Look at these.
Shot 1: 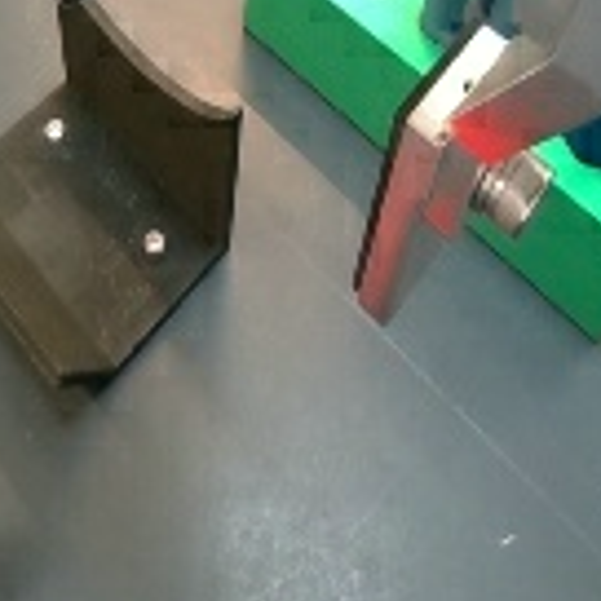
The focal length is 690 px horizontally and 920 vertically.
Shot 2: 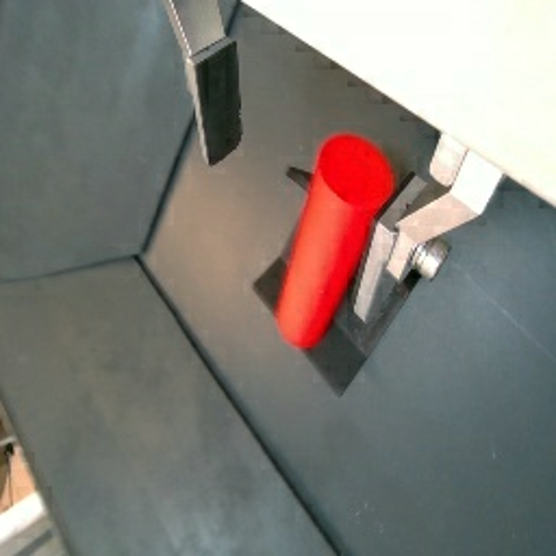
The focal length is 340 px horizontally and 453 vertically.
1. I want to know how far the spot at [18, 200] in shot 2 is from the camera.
424mm
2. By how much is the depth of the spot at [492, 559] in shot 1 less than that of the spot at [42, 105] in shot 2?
82mm
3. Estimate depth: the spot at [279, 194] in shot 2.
366mm
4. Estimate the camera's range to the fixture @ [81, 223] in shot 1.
326mm
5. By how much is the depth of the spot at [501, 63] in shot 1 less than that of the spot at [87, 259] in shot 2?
360mm
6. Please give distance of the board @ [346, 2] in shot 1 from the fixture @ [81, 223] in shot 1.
159mm
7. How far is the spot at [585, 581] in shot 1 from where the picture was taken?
305mm
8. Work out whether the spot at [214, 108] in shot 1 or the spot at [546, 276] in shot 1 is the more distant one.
the spot at [546, 276] in shot 1
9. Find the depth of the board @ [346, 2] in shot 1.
353mm
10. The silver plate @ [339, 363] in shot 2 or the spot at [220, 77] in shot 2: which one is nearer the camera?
the spot at [220, 77] in shot 2
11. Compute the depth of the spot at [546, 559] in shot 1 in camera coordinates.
305mm
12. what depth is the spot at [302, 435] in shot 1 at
309mm
